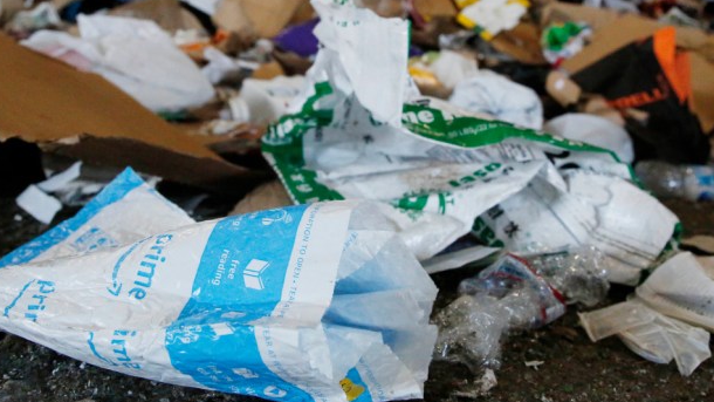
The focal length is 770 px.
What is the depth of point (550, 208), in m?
0.749
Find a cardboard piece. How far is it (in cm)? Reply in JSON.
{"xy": [42, 96], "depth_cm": 75.3}
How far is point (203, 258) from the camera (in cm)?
52.0
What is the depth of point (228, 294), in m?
0.504
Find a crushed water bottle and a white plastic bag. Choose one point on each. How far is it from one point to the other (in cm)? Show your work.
Crushed water bottle: at (495, 312), depth ≈ 64.2 cm
White plastic bag: at (131, 60), depth ≈ 101.7 cm
Offset in the image plane ≈ 47.5 cm
Depth offset = 101.7 − 64.2 = 37.5 cm
Straight-line distance = √(offset in the image plane² + depth offset²) = √(47.5² + 37.5²) = 60.5 cm
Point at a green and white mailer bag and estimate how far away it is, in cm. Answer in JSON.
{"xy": [452, 158], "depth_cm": 75.0}
